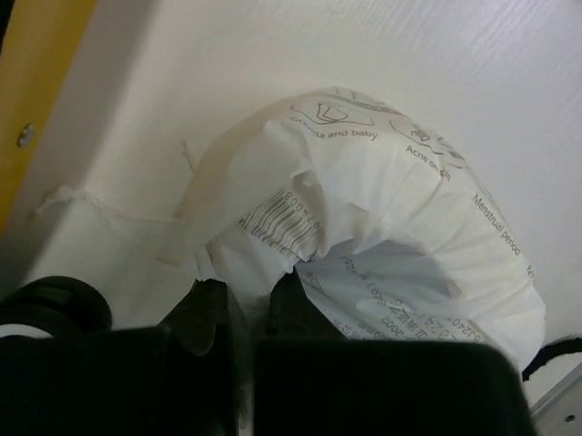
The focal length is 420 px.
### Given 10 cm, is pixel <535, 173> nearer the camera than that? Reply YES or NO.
NO.

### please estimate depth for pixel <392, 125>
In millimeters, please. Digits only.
134

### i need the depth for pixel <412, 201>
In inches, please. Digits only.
4.9

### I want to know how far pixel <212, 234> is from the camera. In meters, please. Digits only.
0.118

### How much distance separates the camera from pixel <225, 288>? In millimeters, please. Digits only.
111

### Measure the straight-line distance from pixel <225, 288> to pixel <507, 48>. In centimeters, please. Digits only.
16.9

